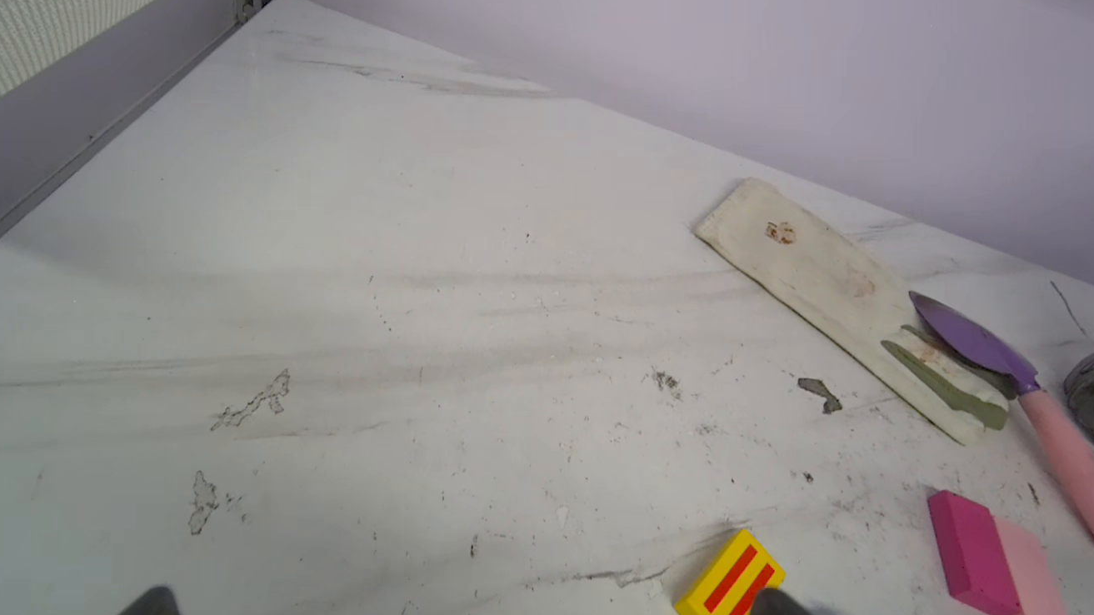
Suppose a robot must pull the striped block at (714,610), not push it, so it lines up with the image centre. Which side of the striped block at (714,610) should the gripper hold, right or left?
Left.
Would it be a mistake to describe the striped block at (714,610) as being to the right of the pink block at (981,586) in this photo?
Yes.
